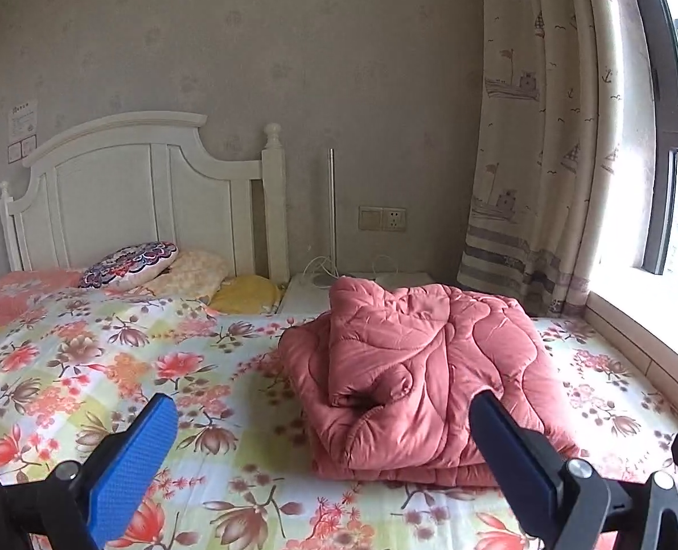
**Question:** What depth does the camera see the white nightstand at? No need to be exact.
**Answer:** 1088 millimetres

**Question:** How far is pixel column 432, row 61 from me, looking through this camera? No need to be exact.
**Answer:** 1069 millimetres

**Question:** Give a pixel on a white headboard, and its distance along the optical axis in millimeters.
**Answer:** column 143, row 191, 1199 millimetres

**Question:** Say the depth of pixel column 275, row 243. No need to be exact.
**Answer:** 1250 millimetres

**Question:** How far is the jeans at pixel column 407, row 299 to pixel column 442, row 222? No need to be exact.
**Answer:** I don't see any jeans in this image.

